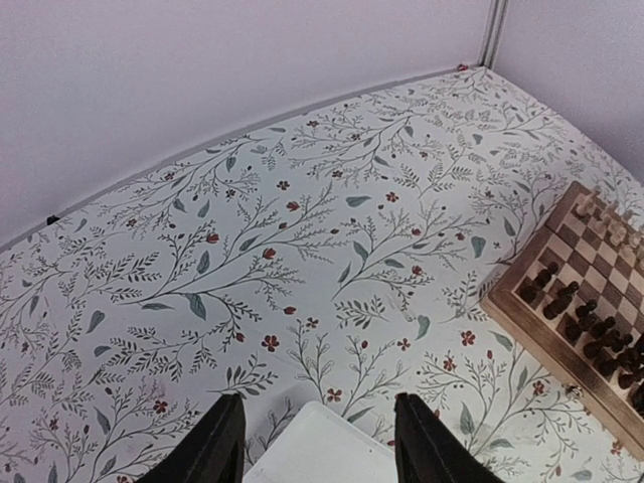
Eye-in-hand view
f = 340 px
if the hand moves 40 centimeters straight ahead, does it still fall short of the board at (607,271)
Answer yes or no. no
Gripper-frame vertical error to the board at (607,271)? down by 9.0 centimeters
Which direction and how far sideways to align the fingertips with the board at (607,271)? right by 35.8 centimeters
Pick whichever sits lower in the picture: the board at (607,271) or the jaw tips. the jaw tips
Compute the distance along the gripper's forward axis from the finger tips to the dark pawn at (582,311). approximately 16.5 centimeters
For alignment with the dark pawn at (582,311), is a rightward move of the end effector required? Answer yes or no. yes
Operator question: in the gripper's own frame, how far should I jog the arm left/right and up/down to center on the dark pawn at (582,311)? right by 28.2 centimeters, down by 11.0 centimeters
